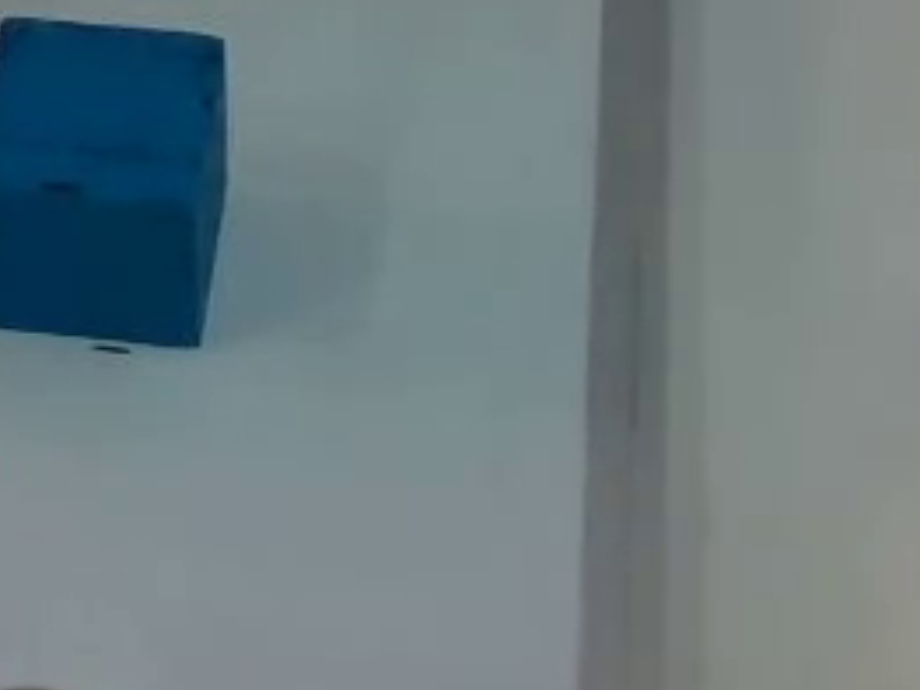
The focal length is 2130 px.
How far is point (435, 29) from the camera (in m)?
0.53
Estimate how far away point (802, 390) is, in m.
0.46
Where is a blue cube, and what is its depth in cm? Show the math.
Position in the image: (96, 145)
Opposite edges: (79, 334), (108, 27)
Size in the image = √((108 − 79)² + (334 − 27)²) = 308 px
Actual size ≈ 6.7 cm
Depth = focal length × actual size / size in the image = 2130 × 6.7 / 308 = 46.3 cm
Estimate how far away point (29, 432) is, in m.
0.45
